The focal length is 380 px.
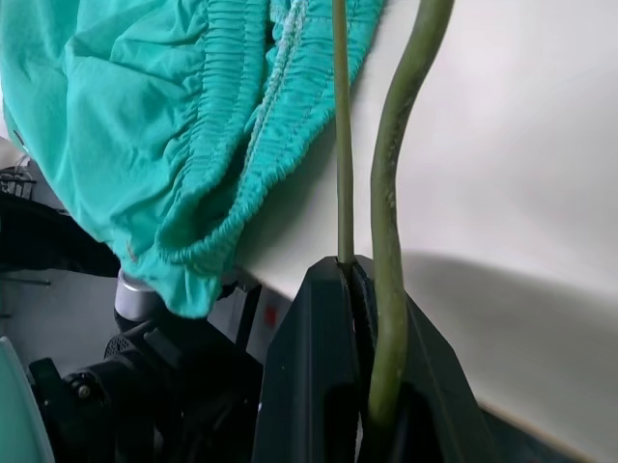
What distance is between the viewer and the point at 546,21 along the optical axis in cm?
9.7

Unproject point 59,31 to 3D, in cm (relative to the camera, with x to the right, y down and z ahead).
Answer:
(-13.7, -11.2, 21.1)

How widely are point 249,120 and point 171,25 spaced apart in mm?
57

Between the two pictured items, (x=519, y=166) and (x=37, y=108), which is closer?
(x=519, y=166)

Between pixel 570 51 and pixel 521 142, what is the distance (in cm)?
2.4

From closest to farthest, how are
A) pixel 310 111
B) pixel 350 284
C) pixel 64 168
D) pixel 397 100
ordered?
pixel 397 100 < pixel 350 284 < pixel 310 111 < pixel 64 168

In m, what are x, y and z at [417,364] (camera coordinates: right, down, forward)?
(0.018, 0.021, 0.060)

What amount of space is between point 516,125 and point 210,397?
26.8cm

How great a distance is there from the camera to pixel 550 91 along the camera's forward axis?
97mm

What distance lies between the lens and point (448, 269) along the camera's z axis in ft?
0.36

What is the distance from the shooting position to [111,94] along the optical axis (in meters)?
0.16

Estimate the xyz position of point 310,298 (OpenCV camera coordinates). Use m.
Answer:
(0.001, 0.012, 0.071)

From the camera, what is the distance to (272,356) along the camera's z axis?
65 millimetres

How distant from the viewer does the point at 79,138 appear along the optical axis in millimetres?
169

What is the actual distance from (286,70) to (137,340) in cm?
25.3

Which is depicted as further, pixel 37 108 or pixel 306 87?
pixel 37 108

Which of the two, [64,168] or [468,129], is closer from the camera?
[468,129]

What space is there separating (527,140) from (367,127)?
0.05 metres

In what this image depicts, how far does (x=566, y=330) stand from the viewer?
9.3cm

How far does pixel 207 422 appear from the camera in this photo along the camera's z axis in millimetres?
273

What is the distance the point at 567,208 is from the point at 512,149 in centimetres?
2.0

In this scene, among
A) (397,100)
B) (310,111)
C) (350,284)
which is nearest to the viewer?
(397,100)

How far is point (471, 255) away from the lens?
0.348ft
